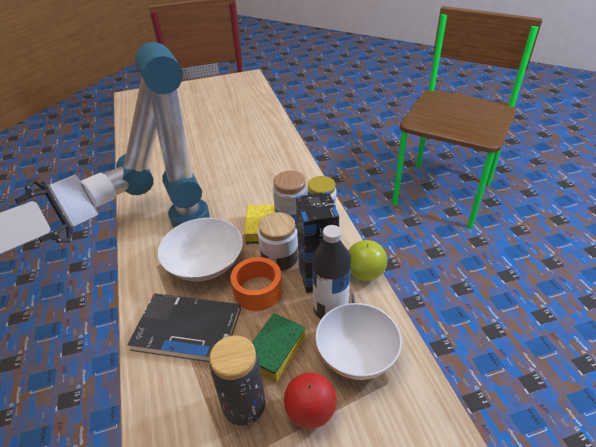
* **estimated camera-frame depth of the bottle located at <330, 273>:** 785mm
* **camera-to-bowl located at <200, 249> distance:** 1027mm
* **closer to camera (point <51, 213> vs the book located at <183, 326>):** the book located at <183, 326>
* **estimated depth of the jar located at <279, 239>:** 915mm
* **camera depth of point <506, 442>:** 1475mm
